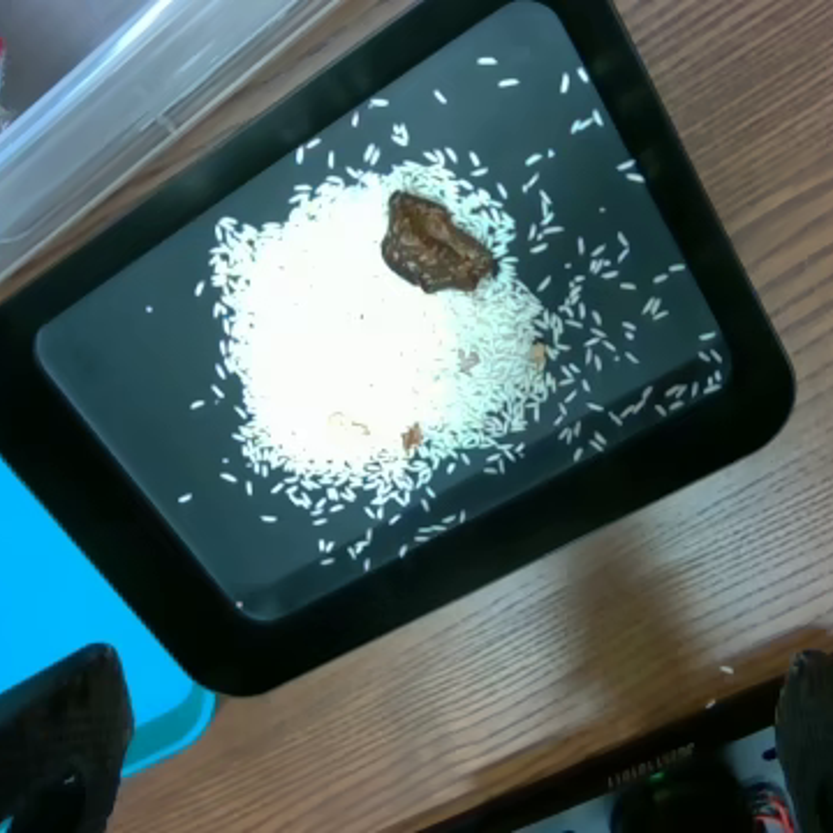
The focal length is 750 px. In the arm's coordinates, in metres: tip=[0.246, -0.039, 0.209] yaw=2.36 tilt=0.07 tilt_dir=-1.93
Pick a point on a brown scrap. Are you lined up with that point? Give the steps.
Brown scrap: pixel (438, 239)
Spot straight below the gripper: (469, 310)
Gap right in the image ≈ -0.013 m
Gap up in the image ≈ 0.027 m
Image right, in the arm's axes = (cos(yaw), sin(yaw)) = (cos(2.36), sin(2.36)) = (-0.710, 0.704)
Image up, in the arm's axes = (-sin(yaw), cos(yaw)) = (-0.704, -0.710)
Move = gap right * image right + gap up * image up = -0.013 * (-0.710, 0.704) + 0.027 * (-0.704, -0.710) = (-0.010, -0.028) m
Goal = tip + move = (0.246, -0.039) + (-0.010, -0.028) = (0.236, -0.067) m
Length of the move = sqrt((-0.010)^2 + (-0.028)^2) = 0.030 m
Lined up (within 0.02 m)? 0.030 >= 0.02, so no
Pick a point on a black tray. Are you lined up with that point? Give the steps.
Black tray: pixel (711, 429)
Spot straight below the gripper: (469, 310)
Gap right in the image ≈ 0.097 m
Gap up in the image ≈ -0.045 m
Image right, in the arm's axes = (cos(yaw), sin(yaw)) = (cos(2.36), sin(2.36)) = (-0.710, 0.704)
Image up, in the arm's axes = (-sin(yaw), cos(yaw)) = (-0.704, -0.710)
Move = gap right * image right + gap up * image up = 0.097 * (-0.710, 0.704) + (-0.045) * (-0.704, -0.710) = (-0.037, 0.100) m
Goal = tip + move = (0.246, -0.039) + (-0.037, 0.100) = (0.209, 0.061) m
Length of the move = sqrt((-0.037)^2 + 0.100^2) = 0.107 m
Lined up (within 0.02 m)? 0.107 >= 0.02, so no
